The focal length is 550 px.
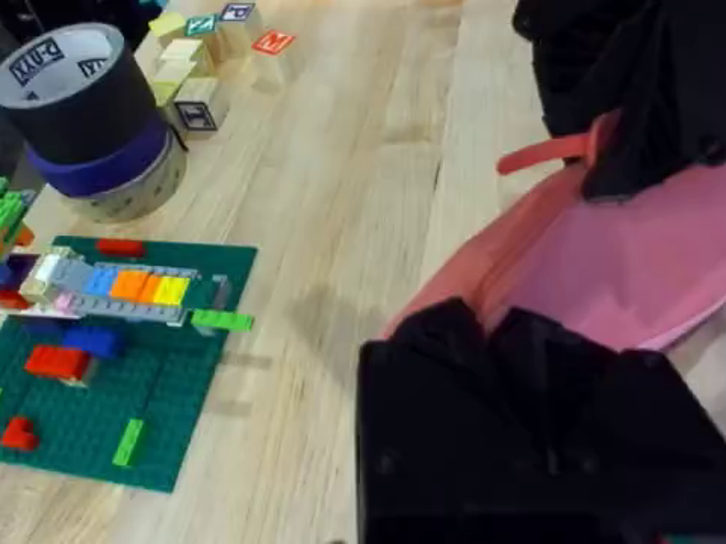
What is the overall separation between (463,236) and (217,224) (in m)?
0.172

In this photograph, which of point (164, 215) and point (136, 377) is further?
point (164, 215)

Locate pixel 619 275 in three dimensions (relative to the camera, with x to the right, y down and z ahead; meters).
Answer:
(0.108, 0.002, 0.237)

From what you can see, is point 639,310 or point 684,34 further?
point 639,310

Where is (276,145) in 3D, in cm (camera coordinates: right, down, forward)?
(-6.8, -9.8, 42.8)

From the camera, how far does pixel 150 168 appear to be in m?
0.394

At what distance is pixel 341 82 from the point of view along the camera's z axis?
1.522 feet

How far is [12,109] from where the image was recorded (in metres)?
0.339

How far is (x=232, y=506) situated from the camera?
27.4cm

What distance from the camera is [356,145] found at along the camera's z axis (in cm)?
41.5

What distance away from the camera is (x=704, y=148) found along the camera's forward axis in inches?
6.43

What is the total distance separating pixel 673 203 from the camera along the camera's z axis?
0.231 m

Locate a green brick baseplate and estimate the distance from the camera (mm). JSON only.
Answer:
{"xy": [91, 370], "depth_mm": 321}

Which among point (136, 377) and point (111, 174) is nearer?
point (136, 377)

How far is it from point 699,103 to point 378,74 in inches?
13.18

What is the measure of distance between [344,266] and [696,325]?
19.7 cm

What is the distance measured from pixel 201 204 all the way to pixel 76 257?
0.118m

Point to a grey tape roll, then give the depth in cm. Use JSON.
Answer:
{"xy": [76, 91], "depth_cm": 33.4}

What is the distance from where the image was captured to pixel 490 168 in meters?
0.382
